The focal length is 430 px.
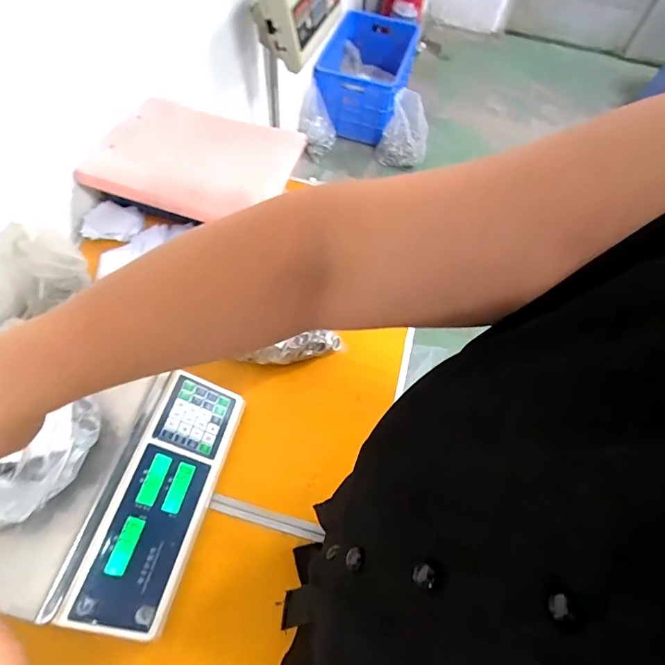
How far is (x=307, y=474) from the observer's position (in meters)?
0.571

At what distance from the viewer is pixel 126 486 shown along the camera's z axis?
49.3 cm

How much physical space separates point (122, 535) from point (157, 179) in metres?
0.504

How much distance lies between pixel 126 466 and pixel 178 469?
0.199 feet

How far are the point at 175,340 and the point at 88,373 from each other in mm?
51

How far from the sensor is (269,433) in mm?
592

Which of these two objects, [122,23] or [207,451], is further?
[122,23]

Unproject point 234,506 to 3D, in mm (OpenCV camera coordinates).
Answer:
(-129, 228, 560)

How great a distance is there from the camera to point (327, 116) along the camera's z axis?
5.613 ft

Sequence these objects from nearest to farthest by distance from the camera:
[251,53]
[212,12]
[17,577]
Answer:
[17,577]
[251,53]
[212,12]

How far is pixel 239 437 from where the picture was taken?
0.590 meters

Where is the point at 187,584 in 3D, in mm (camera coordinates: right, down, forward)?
(-176, 307, 520)

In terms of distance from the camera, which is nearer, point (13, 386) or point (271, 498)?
point (13, 386)

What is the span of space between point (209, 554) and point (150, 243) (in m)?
0.498

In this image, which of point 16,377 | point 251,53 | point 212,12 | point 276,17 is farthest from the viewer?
point 212,12

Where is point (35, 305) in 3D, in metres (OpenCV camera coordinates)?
(-0.430, -0.040, 0.619)

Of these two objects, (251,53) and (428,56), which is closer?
(251,53)

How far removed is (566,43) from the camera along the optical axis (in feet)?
7.175

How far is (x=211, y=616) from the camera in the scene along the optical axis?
50.8 centimetres

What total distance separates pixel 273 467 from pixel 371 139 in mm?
1683

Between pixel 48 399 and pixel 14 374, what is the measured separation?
24 mm

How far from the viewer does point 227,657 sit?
490 mm

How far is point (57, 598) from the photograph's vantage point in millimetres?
428
